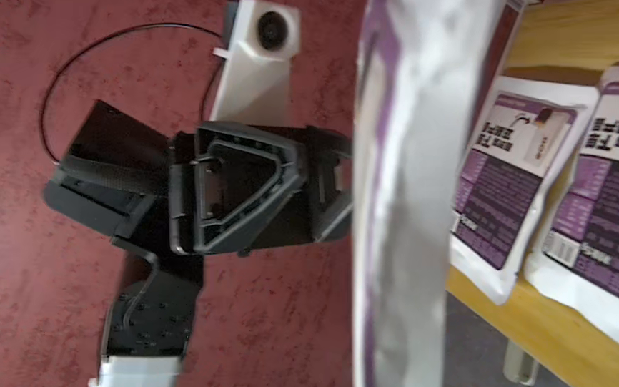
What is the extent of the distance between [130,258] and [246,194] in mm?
155

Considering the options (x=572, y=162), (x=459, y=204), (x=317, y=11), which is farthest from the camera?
(x=317, y=11)

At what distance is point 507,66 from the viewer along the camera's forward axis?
32.4 centimetres

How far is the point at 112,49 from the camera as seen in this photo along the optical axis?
2.306 ft

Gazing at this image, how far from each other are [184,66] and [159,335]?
44.3 centimetres

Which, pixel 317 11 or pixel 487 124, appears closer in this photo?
pixel 487 124

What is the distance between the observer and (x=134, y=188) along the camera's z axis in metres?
0.334

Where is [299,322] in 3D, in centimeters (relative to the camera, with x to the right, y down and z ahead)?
(-0.9, 21.0, 87.9)

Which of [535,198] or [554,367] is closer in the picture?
[554,367]

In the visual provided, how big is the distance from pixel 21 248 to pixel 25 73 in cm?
22.1

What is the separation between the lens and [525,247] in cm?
25.9

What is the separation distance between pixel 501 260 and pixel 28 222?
2.198 ft

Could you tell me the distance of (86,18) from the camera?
2.251 feet

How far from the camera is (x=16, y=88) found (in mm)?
686

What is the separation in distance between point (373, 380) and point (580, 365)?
196 mm

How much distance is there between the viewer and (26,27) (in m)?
0.672

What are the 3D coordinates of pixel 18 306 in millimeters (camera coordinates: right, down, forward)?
(-390, 142, 753)

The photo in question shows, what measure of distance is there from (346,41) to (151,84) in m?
0.302

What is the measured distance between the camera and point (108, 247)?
0.765m

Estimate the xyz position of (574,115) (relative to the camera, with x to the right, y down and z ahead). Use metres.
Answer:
(0.148, -0.040, 0.246)

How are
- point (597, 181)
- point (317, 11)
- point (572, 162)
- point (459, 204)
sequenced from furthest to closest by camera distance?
1. point (317, 11)
2. point (459, 204)
3. point (572, 162)
4. point (597, 181)

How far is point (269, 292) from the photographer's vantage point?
2.782ft
